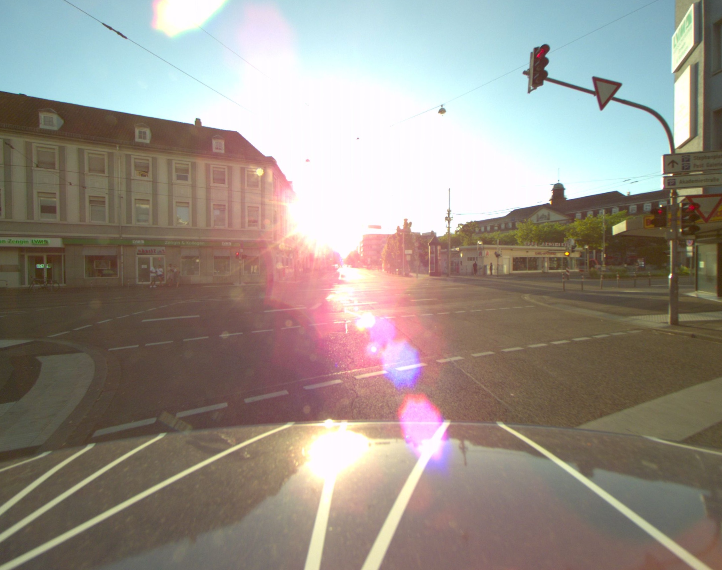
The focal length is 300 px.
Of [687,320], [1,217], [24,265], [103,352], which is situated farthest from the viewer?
[24,265]

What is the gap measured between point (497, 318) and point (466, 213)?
28.0 metres

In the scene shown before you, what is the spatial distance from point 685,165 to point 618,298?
796 cm

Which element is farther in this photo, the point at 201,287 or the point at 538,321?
the point at 201,287

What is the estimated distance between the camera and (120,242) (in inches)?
880

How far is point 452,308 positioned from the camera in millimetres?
11556

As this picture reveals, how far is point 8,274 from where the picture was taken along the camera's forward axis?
19871mm

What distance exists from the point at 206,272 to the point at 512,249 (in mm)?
39270

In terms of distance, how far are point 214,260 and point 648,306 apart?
27.5m

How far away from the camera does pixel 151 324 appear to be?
28.0 feet

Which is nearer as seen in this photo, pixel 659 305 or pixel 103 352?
pixel 103 352

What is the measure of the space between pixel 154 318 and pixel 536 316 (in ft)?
40.6

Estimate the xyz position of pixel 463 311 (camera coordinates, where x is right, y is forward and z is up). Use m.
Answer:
(3.59, 10.99, -0.91)

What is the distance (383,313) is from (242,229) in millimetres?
21140

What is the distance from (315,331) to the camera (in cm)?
756

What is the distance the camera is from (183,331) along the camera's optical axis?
7821mm

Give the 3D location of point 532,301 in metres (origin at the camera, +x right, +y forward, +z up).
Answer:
(7.57, 13.96, -0.70)

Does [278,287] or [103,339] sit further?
[278,287]

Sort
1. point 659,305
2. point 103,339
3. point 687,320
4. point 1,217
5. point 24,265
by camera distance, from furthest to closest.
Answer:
point 24,265 → point 1,217 → point 659,305 → point 687,320 → point 103,339

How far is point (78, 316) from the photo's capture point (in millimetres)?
9744

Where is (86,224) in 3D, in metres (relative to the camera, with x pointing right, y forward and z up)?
(-20.80, 21.62, 4.56)

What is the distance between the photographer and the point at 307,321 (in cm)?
873

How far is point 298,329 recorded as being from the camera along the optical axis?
25.8ft
